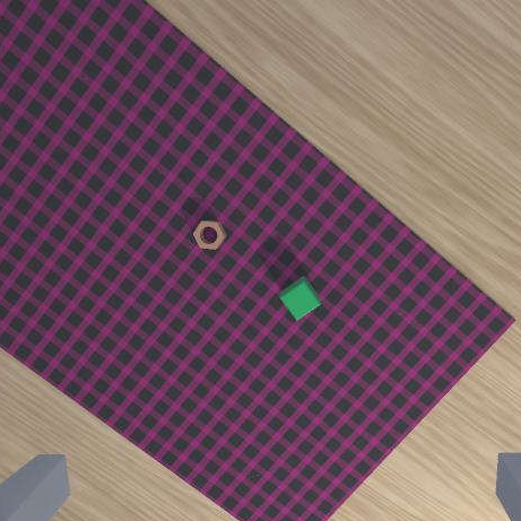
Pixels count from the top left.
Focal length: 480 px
In the end effector's frame, what's the up/down move from the current aim to the nut near (x=200, y=234)? -> Up 1.0 in.
How far would the fingers have to move in a straight line to touch the cube near (x=300, y=297)? -> Roughly 9.0 in.
Need the left-right offset of the nut near (x=200, y=234) wrt the fingertips. -> Left 3.0 in.
Please report the up or down distance, in the wrist camera image, between the gripper's pointing line and the surface at (x=291, y=146). -> Up 3.4 in.
Depth reading at the nut near (x=200, y=234)? -> Roughly 13.4 in.
how far to strafe and how far to raise or lower to aim at the surface at (x=391, y=41) -> Right 2.2 in / up 6.2 in.
How far does the hand need to go straight ahead to be even with the surface at (x=391, y=41)? -> Roughly 10.0 in.
What advance is still needed to bring the fingertips level with the surface at (x=291, y=146)? -> Roughly 9.9 in.
